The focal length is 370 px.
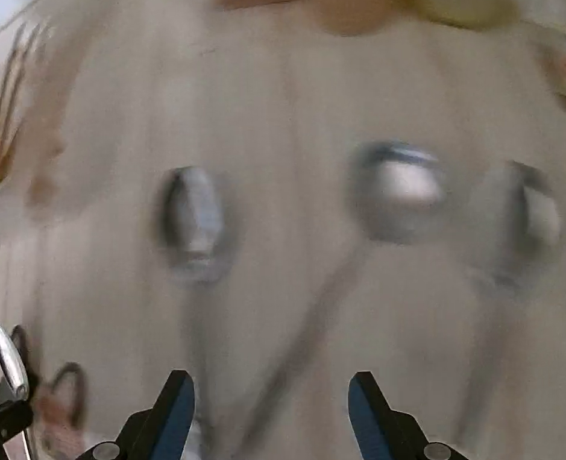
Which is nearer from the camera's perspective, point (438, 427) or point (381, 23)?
point (438, 427)

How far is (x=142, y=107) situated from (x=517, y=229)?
0.589 feet

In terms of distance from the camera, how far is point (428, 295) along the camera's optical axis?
11.7 cm

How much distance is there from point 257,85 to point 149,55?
80mm

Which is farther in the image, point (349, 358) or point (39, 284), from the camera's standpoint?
point (39, 284)

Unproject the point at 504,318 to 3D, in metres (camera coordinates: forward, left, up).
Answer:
(0.107, -0.076, -0.028)

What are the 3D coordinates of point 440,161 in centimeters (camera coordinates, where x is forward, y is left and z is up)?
(12.9, -5.9, 2.7)

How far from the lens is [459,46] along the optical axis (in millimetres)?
143

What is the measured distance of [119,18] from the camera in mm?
218

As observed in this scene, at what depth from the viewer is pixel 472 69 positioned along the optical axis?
0.454 feet

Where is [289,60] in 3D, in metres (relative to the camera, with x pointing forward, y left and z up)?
(0.161, -0.003, 0.080)

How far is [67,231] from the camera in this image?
167mm

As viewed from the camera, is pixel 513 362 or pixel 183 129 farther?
pixel 183 129

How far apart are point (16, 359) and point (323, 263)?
166 mm

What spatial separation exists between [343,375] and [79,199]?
0.498ft

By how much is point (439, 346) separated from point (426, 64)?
0.384 feet

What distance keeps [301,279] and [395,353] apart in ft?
0.136

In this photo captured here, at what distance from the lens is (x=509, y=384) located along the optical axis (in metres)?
0.100

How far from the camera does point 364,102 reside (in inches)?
5.70

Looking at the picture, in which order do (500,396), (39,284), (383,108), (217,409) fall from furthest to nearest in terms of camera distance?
(39,284), (383,108), (217,409), (500,396)

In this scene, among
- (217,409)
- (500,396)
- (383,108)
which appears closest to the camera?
(500,396)

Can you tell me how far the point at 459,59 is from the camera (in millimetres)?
141

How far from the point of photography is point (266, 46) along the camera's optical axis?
168 millimetres
